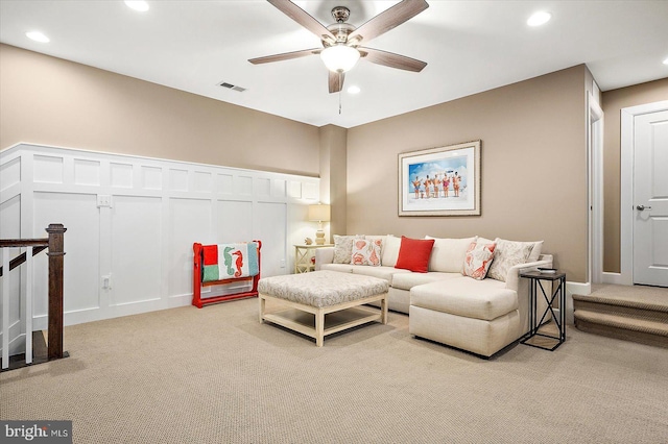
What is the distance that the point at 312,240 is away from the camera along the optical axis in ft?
19.8

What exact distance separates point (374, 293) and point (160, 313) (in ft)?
8.48

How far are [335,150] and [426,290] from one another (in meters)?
3.61

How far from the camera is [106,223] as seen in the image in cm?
387

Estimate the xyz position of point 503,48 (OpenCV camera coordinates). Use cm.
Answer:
(165, -169, 333)

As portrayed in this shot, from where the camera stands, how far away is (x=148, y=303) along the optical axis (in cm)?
416

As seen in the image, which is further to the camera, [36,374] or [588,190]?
[588,190]

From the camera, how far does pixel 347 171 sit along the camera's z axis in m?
6.26

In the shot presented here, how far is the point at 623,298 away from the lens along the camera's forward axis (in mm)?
3396

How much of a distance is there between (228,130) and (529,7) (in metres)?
3.85

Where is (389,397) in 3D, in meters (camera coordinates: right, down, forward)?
(0.35, 1.09, 2.13)

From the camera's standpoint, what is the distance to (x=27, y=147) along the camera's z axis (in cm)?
338

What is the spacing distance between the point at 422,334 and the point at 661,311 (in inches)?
86.7

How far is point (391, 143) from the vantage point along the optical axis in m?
5.54

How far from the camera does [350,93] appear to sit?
457 cm

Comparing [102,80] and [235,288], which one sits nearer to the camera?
[102,80]

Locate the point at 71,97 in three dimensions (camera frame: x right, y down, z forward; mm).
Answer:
(-2826, -1343, 3691)

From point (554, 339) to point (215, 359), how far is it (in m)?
3.04

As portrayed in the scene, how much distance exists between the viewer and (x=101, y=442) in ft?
5.53

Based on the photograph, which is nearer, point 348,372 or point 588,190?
point 348,372

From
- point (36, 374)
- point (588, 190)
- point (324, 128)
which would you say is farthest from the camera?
point (324, 128)

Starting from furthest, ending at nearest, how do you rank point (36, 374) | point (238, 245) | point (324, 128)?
point (324, 128) > point (238, 245) > point (36, 374)

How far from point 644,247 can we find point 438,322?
3.03m
